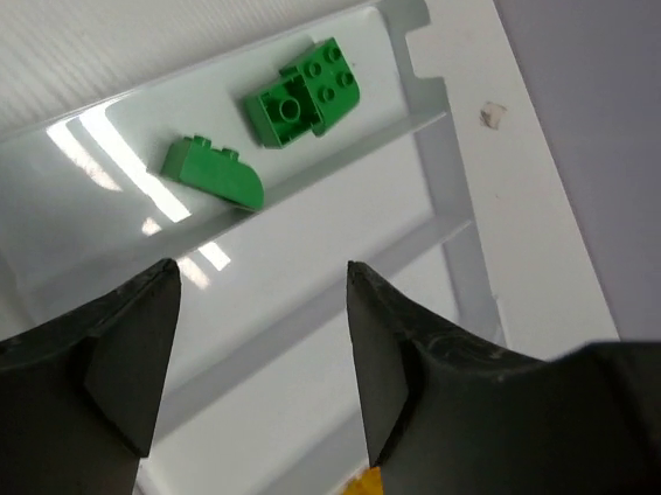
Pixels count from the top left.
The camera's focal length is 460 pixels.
(1) If some code reports x(the green lego located at (213,171)) > x(the green two-by-two brick located at (314,92)) for this photo, which way across the image, right or left, does its x-axis run?
Solution: Left.
(2) If the image is given a quarter turn counterclockwise, would the green two-by-two brick located at (314,92) end up above or below the green lego located at (213,171)?
Solution: Above.
(3) Suppose a haze effect is added that grows stronger toward the top of the picture; which of the green two-by-two brick located at (314,92) or the green lego located at (213,171) looks hazier?
Solution: The green two-by-two brick.
